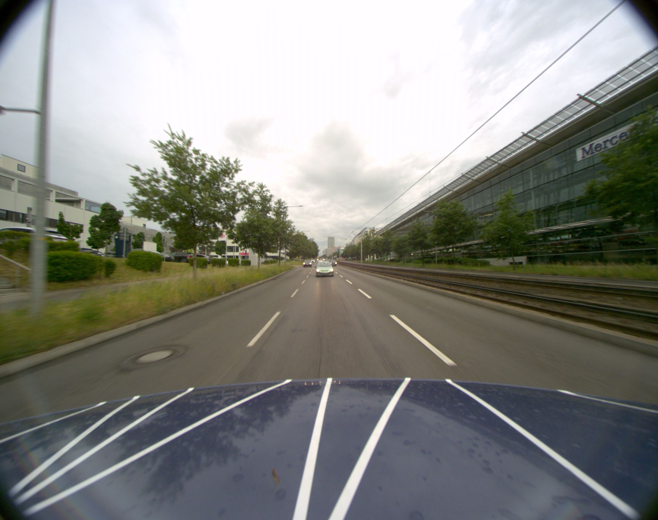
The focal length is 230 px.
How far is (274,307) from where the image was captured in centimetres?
865

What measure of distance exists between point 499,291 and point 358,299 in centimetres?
683

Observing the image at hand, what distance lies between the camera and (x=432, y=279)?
17564 mm

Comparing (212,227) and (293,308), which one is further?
(212,227)

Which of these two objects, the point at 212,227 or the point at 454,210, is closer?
the point at 212,227

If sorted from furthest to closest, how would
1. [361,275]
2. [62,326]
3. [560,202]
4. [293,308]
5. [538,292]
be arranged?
[560,202] → [361,275] → [538,292] → [293,308] → [62,326]

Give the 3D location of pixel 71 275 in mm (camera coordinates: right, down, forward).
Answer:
(-12165, 592, 10864)

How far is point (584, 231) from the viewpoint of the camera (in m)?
47.3

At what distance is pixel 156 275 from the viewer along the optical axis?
1728cm

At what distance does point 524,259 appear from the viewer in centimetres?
4071

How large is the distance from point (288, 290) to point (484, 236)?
27577 mm

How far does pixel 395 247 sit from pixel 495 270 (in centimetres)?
3319

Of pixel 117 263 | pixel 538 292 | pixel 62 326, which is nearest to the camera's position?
pixel 62 326

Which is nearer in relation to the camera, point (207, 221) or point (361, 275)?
point (207, 221)

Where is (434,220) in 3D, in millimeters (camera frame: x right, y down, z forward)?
(19539, -7866, 43270)

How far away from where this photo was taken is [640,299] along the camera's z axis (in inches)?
313

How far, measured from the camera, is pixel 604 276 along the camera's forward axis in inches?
712

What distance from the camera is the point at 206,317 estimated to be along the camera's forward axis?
24.1 ft

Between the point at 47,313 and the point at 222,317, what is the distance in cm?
362

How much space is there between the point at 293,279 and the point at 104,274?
12.2 metres

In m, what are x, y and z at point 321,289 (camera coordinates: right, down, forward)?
(-0.50, 1.56, 13.27)

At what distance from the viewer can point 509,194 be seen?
2666 cm

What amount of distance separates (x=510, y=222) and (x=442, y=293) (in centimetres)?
2452
